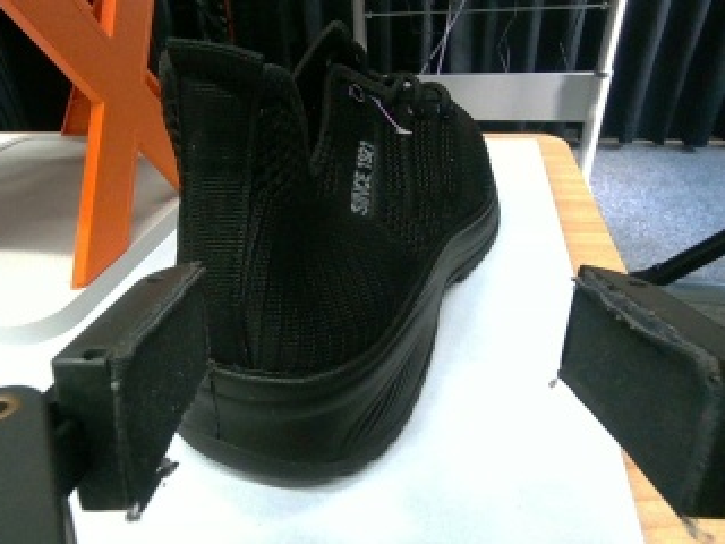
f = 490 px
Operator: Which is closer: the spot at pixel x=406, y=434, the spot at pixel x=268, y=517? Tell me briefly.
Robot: The spot at pixel x=268, y=517, by the look of it.
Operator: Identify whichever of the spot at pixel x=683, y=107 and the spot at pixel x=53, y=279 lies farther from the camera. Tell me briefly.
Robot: Looks like the spot at pixel x=683, y=107.
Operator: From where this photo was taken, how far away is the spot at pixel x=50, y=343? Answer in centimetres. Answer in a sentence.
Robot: It's 21.6 cm away.
